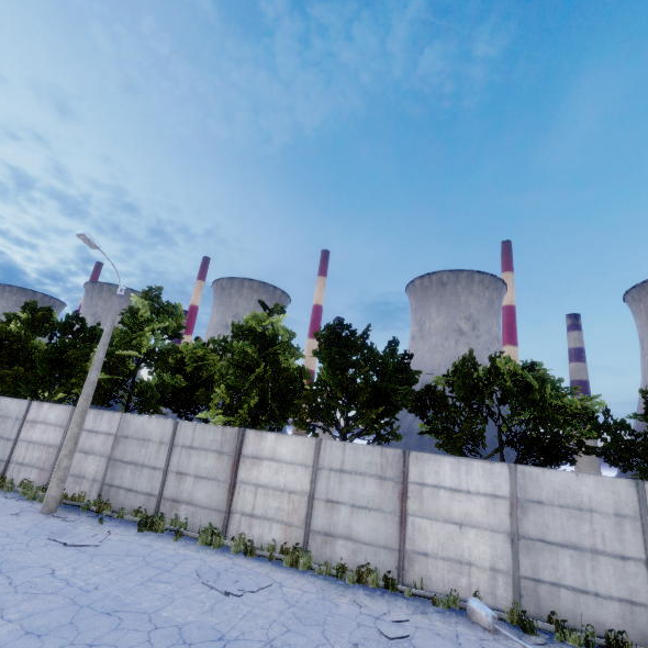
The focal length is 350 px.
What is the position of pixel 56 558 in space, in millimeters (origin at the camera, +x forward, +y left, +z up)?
(9262, 6935, -6117)

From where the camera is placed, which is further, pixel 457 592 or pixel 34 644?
pixel 457 592

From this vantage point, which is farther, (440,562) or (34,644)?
(440,562)

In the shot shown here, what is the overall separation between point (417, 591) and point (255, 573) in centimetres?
451

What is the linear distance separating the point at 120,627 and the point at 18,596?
2495mm

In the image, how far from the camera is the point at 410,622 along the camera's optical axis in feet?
26.7

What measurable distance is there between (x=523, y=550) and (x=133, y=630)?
9.43 meters

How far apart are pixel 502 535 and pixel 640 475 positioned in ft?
26.7

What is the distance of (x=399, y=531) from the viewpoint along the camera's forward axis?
34.7 ft

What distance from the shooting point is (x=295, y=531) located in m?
11.5

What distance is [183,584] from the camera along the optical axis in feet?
28.4

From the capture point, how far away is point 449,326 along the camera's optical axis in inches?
3084

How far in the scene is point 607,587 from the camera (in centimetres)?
868

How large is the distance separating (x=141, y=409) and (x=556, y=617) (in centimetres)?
2049

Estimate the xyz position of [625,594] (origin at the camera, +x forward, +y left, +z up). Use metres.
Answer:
(8.54, -7.45, -6.71)

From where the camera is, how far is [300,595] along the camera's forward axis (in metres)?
8.81

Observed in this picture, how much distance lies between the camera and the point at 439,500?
1047cm

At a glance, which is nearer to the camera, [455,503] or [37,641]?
[37,641]

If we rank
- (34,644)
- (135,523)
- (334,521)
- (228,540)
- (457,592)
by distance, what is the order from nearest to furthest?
(34,644)
(457,592)
(334,521)
(228,540)
(135,523)

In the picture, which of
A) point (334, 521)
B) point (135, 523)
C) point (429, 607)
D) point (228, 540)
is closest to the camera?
point (429, 607)

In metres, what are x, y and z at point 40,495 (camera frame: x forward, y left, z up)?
(14.97, 11.89, -7.25)

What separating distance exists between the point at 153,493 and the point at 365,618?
30.8 feet

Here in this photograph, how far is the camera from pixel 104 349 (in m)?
14.7
